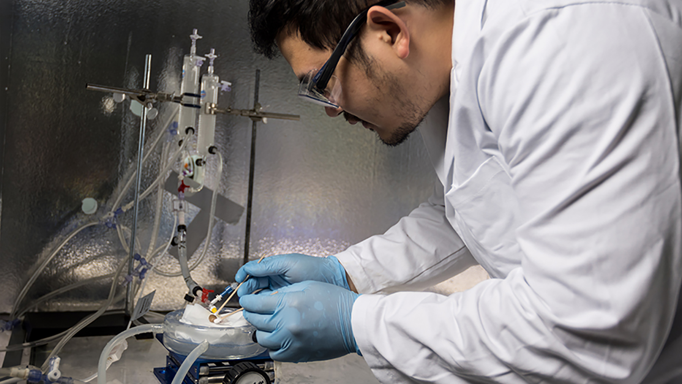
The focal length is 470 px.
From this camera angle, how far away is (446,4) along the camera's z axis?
98 cm

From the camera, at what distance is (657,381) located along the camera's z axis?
782 millimetres

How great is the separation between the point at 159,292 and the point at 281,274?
4.19 feet

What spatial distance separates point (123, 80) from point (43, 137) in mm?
427

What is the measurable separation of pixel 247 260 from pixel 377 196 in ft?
2.69

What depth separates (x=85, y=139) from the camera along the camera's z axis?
2141mm

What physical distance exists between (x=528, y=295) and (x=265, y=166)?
1923 mm

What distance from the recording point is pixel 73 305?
7.18 feet

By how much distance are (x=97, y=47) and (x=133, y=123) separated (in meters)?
0.37

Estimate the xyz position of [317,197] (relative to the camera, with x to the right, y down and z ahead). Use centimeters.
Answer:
(-13, 3, 258)

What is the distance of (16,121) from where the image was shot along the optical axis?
2.03m

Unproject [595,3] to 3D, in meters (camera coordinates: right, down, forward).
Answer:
(0.36, -0.27, 0.67)

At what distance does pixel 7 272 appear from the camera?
208 cm

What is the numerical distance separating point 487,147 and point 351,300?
410mm

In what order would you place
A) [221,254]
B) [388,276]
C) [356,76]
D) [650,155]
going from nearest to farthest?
[650,155] < [356,76] < [388,276] < [221,254]

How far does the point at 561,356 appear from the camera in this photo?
68cm

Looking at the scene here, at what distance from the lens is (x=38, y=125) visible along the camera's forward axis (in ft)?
6.79

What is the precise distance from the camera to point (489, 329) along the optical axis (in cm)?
73

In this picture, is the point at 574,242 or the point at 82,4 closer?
the point at 574,242

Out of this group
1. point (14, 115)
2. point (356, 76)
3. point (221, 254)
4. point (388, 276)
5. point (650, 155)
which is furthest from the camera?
point (221, 254)

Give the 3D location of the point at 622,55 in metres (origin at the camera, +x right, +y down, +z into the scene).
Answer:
(0.38, -0.18, 0.63)

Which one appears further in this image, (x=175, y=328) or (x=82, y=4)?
(x=82, y=4)

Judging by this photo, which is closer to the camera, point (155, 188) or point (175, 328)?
point (175, 328)
